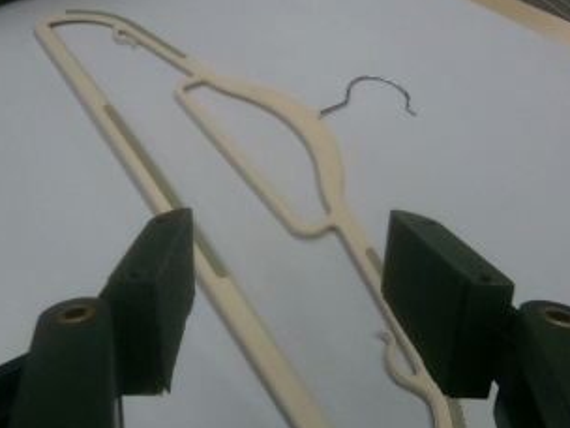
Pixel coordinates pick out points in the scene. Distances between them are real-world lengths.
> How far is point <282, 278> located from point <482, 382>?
Approximately 14.2 cm
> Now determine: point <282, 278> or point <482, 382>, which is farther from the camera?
Point <282, 278>
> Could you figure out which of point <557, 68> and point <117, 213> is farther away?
Point <557, 68>
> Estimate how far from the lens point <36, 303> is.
Approximately 18.9 cm
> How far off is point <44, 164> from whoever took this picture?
Approximately 23.6 cm
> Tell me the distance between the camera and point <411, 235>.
Approximately 9.1 cm
